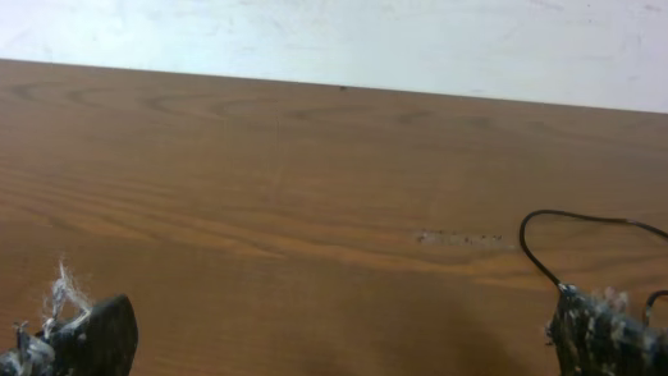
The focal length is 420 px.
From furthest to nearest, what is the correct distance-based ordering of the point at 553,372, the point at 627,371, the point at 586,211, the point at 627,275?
the point at 586,211, the point at 627,275, the point at 553,372, the point at 627,371

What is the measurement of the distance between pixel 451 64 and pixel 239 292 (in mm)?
423

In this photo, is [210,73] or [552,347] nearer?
[552,347]

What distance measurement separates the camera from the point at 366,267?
1.025 ft

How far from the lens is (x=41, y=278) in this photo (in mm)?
298

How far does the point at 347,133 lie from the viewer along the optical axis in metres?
0.480

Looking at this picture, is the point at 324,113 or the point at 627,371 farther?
the point at 324,113

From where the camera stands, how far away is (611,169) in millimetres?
430

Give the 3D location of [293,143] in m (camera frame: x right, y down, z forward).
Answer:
(-0.044, -0.049, 0.458)

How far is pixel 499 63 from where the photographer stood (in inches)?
21.63

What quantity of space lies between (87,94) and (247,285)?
1.377ft

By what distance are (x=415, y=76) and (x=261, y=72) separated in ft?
0.721

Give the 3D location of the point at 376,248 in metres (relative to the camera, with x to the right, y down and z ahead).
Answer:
(0.034, 0.048, 0.329)

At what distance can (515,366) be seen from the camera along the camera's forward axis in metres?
0.250

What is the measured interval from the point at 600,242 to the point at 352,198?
21.1 centimetres

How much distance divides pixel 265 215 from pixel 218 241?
4.7cm

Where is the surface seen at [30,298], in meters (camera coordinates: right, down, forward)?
(-0.209, 0.076, 0.283)

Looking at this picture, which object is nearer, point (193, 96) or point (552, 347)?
point (552, 347)

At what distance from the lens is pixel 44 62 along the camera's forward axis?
64.6 cm

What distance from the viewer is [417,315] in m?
0.279

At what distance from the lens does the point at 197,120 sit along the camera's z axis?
496 millimetres

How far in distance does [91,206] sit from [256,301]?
189mm

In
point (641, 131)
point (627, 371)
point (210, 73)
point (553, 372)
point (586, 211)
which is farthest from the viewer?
point (210, 73)
